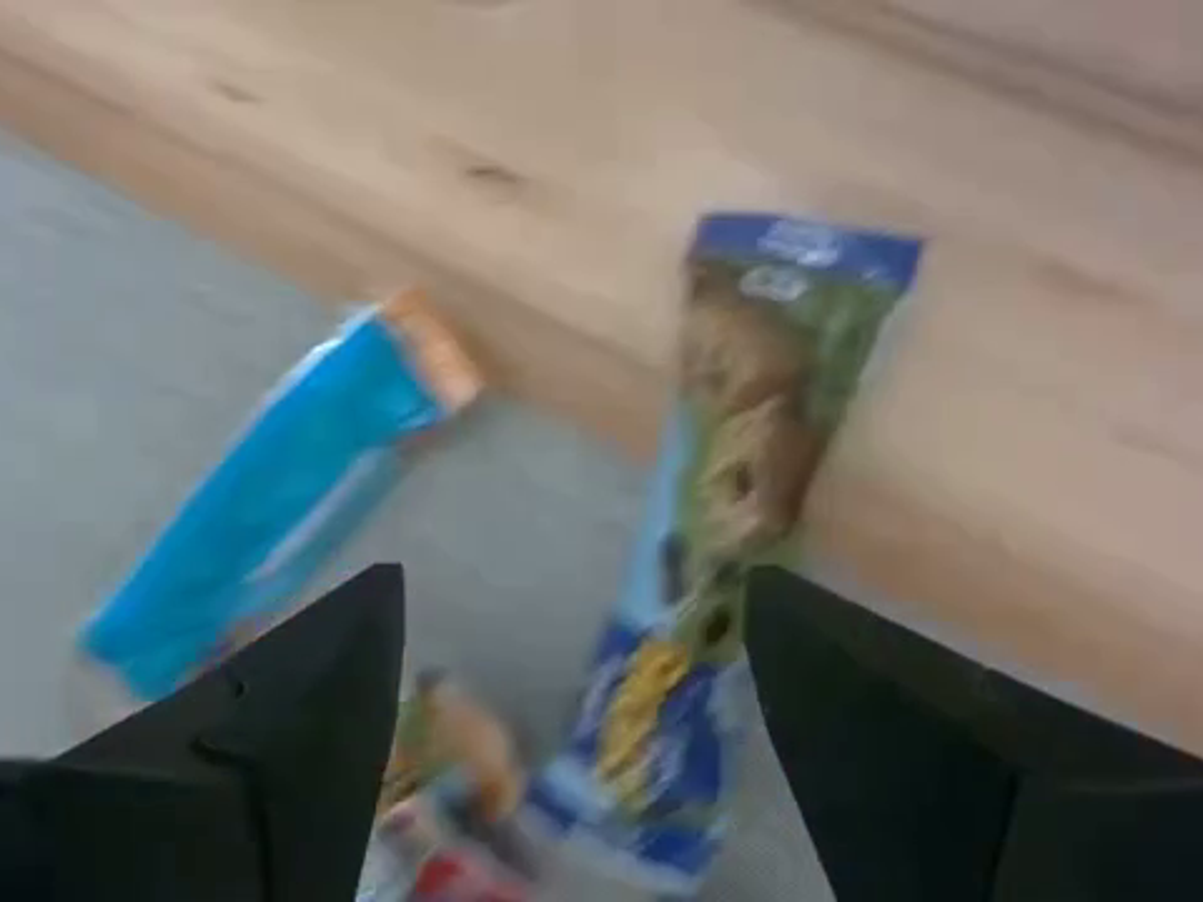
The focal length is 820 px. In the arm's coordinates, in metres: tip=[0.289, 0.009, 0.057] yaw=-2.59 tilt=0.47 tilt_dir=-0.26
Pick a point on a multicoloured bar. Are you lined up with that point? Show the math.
Multicoloured bar: at (735, 542)
Spot straight below the gripper: (651, 536)
Error right in the picture ≈ 0.017 m
Error up in the picture ≈ 0.000 m
Picture right, in the arm's axes = (cos(yaw), sin(yaw)) = (cos(-2.59), sin(-2.59)) = (-0.852, -0.524)
Picture up, in the arm's axes = (-sin(yaw), cos(yaw)) = (0.524, -0.852)
Move = error right × picture right + error up × picture up = 0.017 × (-0.852, -0.524) + 0.000 × (0.524, -0.852) = (-0.014, -0.009) m
New position = tip + move = (0.289, 0.009) + (-0.014, -0.009) = (0.275, 0.000) m
Length of the move = √((-0.014)² + (-0.009)²) = 0.017 m
Lined up (within 0.02 m)? 0.017 < 0.02, so yes
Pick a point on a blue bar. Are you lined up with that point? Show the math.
Blue bar: at (276, 497)
Spot straight below the gripper: (651, 536)
Error right in the picture ≈ -0.087 m
Error up in the picture ≈ 0.006 m
Picture right, in the arm's axes = (cos(yaw), sin(yaw)) = (cos(-2.59), sin(-2.59)) = (-0.852, -0.524)
Picture up, in the arm's axes = (-sin(yaw), cos(yaw)) = (0.524, -0.852)
Move = error right × picture right + error up × picture up = -0.087 × (-0.852, -0.524) + 0.006 × (0.524, -0.852) = (0.077, 0.040) m
New position = tip + move = (0.289, 0.009) + (0.077, 0.040) = (0.366, 0.049) m
Length of the move = √(0.077² + 0.040²) = 0.087 m
Lined up (within 0.02 m)? 0.087 ≥ 0.02, so no
